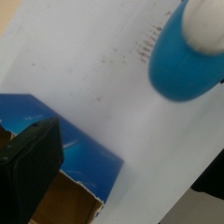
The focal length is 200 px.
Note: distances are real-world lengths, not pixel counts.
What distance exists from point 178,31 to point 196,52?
0.052ft

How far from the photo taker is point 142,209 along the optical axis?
42.2 centimetres

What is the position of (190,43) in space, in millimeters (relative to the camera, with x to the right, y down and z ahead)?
(42, -36, 103)

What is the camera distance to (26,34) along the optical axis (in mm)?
434

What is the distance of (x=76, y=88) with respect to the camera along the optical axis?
425 mm

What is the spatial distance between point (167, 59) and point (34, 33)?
1.268 feet

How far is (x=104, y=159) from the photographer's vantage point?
0.373 meters

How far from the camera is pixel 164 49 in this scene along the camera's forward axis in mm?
123

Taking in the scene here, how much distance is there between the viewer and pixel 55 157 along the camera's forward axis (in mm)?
96

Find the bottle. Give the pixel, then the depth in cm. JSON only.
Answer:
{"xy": [202, 51], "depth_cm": 10.3}

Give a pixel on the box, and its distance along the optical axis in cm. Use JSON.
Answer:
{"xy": [83, 158], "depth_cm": 33.4}

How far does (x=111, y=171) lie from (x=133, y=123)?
0.109 meters

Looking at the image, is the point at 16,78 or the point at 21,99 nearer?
the point at 21,99

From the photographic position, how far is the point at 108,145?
423 mm

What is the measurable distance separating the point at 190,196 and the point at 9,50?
1.060 m

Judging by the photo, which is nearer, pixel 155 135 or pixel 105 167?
pixel 105 167

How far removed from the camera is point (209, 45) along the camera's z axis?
97 mm

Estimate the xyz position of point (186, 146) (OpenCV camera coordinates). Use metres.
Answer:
(0.148, 0.070, 0.391)

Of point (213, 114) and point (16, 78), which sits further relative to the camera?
point (16, 78)
